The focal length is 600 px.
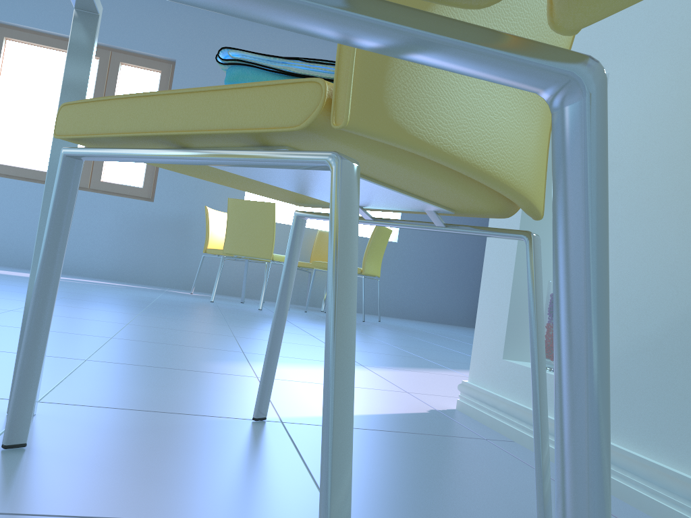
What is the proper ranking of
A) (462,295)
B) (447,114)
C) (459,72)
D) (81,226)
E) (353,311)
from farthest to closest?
(462,295) > (81,226) > (447,114) > (353,311) > (459,72)

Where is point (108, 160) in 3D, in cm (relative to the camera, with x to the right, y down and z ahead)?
(-24, -10, 61)

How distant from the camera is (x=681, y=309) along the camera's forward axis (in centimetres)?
74

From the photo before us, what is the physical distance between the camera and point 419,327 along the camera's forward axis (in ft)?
14.8

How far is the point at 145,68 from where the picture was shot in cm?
521

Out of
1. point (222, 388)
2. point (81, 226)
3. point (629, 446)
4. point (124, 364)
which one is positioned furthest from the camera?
point (81, 226)

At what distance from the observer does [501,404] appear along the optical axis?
3.58 ft

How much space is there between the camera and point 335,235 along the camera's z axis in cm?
39

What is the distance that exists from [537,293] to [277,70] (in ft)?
1.19

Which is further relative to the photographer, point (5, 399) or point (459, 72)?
point (5, 399)

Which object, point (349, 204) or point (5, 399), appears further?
point (5, 399)

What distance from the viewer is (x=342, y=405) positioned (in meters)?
0.38

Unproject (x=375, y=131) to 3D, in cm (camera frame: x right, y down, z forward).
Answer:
(2, -9, 42)

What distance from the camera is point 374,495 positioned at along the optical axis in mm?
661

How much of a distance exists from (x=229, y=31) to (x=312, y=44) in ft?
2.49

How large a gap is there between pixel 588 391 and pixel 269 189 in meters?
0.62

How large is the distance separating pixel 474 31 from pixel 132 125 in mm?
438

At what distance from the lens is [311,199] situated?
831 mm

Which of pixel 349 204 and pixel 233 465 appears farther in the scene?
pixel 233 465

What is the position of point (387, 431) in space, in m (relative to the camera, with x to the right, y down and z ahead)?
(0.07, 0.28, 0.98)

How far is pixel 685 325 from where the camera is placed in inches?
28.9

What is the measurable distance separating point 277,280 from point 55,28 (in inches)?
110

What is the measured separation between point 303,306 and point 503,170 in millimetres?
4824
